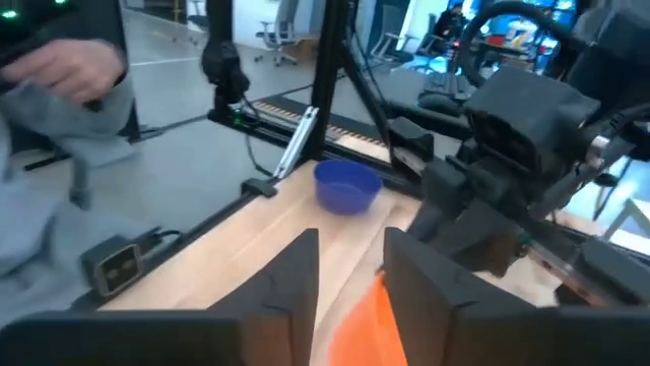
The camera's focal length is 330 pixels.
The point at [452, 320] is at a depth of 6.1 cm.
